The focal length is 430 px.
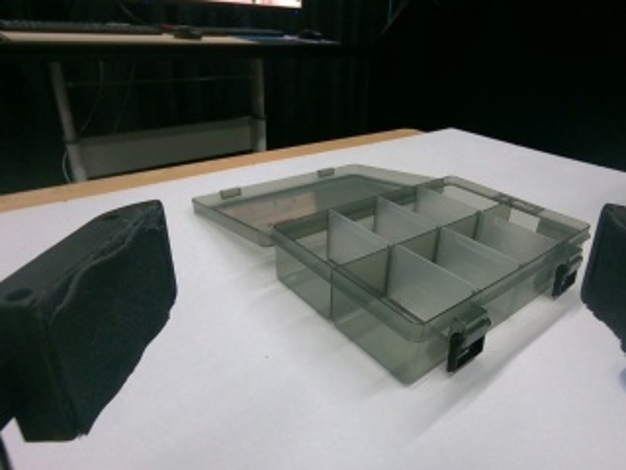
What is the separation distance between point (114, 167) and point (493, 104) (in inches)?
55.59

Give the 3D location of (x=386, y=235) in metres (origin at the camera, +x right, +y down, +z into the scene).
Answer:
(0.060, 0.001, 0.339)

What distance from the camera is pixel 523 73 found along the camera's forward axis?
41.78 inches

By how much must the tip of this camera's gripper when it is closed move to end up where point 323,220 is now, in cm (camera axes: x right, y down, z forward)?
(-0.5, -0.6, 20.4)

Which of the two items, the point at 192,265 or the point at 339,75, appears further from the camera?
the point at 339,75

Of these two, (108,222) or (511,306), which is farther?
(511,306)

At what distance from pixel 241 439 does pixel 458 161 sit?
1.603 feet

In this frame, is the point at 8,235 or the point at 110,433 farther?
the point at 8,235

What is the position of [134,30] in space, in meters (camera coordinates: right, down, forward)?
(-0.579, -0.667, 1.429)

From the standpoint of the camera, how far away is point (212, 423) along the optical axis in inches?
7.69

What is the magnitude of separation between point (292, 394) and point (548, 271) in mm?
188

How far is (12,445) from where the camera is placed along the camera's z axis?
187 millimetres

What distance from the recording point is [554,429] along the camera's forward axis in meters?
0.19

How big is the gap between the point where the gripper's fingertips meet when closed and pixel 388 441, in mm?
127

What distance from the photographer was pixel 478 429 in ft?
0.63

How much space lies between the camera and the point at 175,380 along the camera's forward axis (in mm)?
218

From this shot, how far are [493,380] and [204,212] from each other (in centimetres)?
26.9

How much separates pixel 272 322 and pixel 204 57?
3.836ft

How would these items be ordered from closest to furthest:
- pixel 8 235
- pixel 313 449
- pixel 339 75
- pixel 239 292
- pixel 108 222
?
pixel 108 222
pixel 313 449
pixel 239 292
pixel 8 235
pixel 339 75

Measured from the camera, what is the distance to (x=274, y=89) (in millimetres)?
2508

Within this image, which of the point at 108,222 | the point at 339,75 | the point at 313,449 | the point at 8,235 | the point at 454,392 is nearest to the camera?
the point at 108,222

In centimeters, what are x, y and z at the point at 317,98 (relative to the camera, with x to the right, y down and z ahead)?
(3.7, -86.6, 271.2)

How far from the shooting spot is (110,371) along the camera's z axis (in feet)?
0.22

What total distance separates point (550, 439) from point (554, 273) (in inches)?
5.17

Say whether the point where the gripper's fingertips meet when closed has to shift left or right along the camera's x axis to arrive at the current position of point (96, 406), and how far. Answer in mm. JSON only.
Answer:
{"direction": "left", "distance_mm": 45}

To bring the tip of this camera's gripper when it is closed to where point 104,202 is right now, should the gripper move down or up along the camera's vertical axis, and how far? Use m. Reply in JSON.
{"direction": "up", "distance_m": 0.026}

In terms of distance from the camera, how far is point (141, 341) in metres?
0.07
